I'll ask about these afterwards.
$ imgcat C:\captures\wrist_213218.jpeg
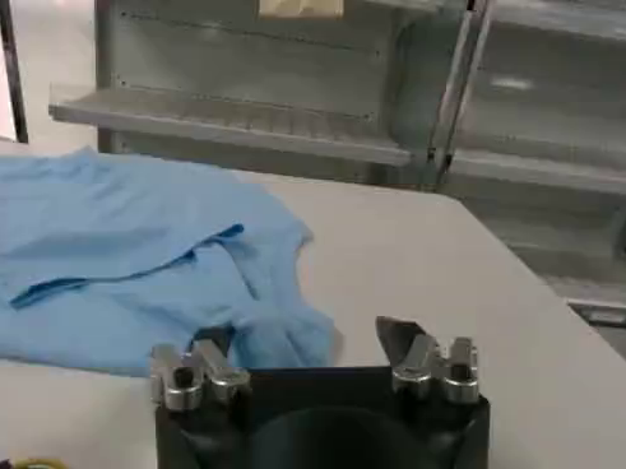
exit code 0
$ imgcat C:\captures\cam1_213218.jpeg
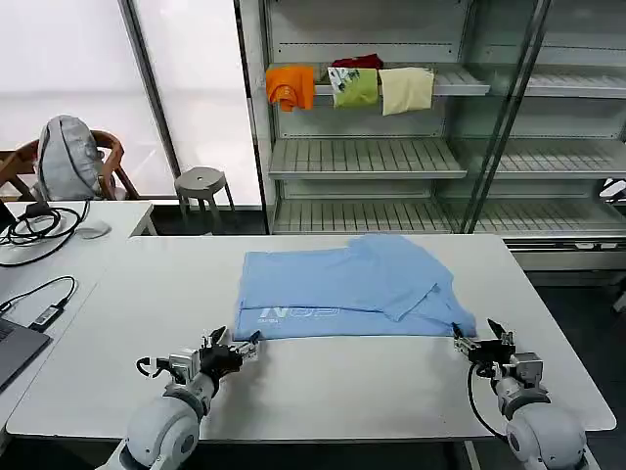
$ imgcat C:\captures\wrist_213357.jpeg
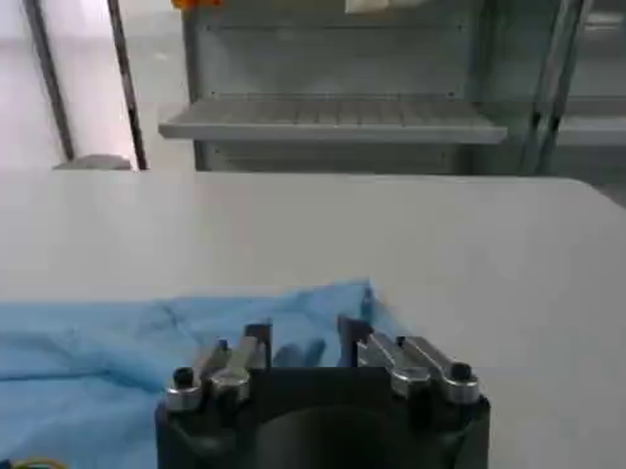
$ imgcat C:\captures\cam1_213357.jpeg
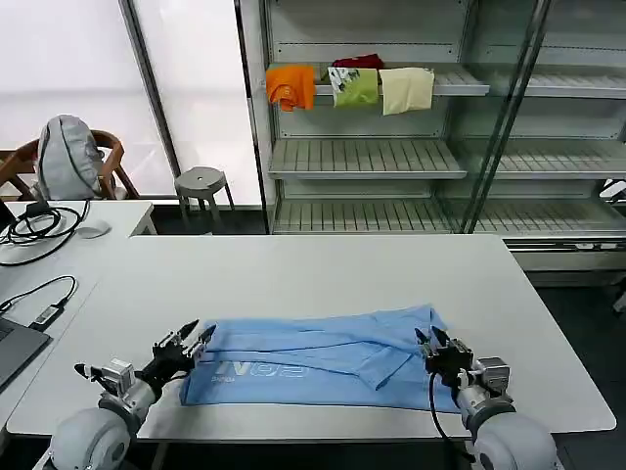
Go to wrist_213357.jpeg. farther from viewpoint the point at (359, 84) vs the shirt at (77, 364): the point at (359, 84)
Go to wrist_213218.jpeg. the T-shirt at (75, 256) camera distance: 11.9 inches
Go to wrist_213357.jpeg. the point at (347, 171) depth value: 57.6 inches
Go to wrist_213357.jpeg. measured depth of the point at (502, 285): 14.0 inches
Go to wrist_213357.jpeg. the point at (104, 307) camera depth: 12.7 inches
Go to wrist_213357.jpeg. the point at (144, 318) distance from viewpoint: 12.3 inches
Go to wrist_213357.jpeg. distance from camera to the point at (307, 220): 18.3 inches
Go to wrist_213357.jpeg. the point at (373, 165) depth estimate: 57.1 inches
